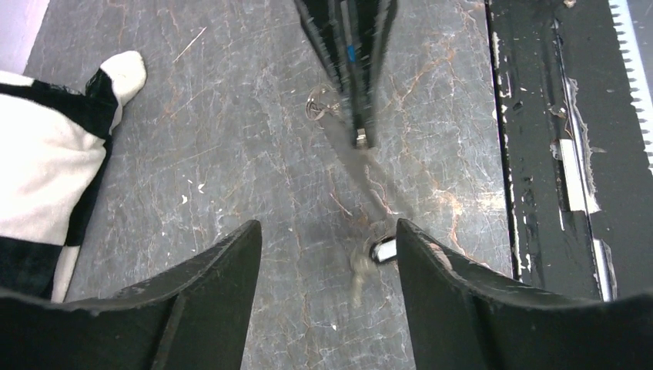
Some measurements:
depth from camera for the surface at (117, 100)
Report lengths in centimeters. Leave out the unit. 43.6
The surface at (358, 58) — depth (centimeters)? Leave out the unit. 13.5
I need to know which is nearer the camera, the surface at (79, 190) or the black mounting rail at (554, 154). black mounting rail at (554, 154)
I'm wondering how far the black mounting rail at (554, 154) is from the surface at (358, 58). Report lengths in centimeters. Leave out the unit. 26.8
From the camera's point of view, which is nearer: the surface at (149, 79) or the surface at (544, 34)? surface at (544, 34)
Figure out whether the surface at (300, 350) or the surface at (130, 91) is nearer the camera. surface at (300, 350)
